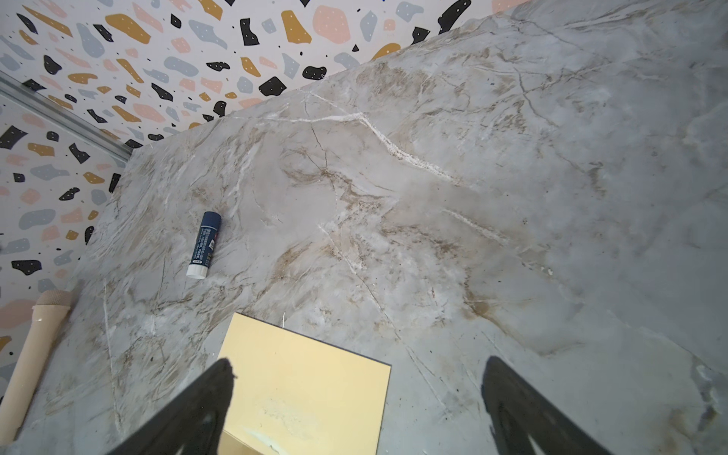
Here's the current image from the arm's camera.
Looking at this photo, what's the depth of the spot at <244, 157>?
Roughly 47.3 centimeters
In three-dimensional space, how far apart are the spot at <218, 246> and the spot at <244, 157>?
Roughly 16.2 centimeters
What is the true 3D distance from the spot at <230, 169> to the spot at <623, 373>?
Roughly 55.3 centimeters
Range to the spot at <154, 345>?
Roughly 38.0 centimeters
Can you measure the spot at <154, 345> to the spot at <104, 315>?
Roughly 17.5 centimeters
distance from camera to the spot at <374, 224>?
Roughly 30.6 centimeters
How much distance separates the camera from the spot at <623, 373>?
Roughly 17.8 centimeters
